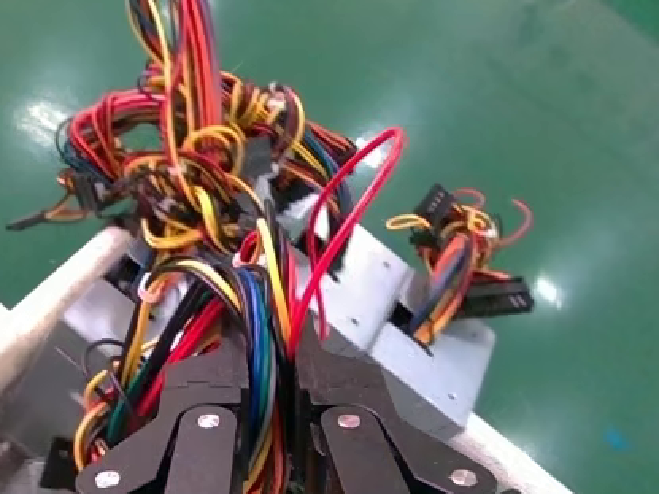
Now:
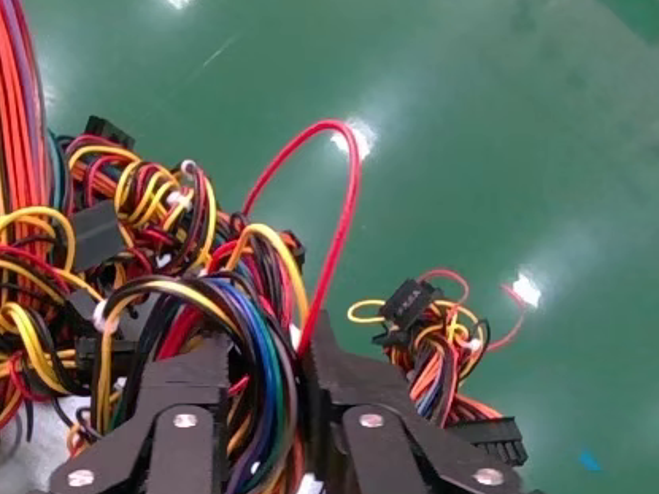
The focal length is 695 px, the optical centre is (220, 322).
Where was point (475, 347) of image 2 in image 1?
[491, 235]
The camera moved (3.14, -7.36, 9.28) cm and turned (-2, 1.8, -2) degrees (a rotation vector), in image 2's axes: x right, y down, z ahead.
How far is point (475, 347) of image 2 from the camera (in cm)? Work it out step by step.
In image 1: (491, 235)
Lens distortion: small
With the camera's turn undone = (491, 235) rotated by (2, -1.8, 2) degrees = (471, 221)
Shift in y = 221 - 347 = -126 px
Pixels from centre = 221 - 322 = -101 px
Depth = (focal length * move down - pixels from centre * move ahead) / shift = (695 * (-7.36) - (-101) * 9.28) / (-126) = (-5115.2 - (-937.28)) / (-126) = -4177.92 / (-126) = 33.2 cm
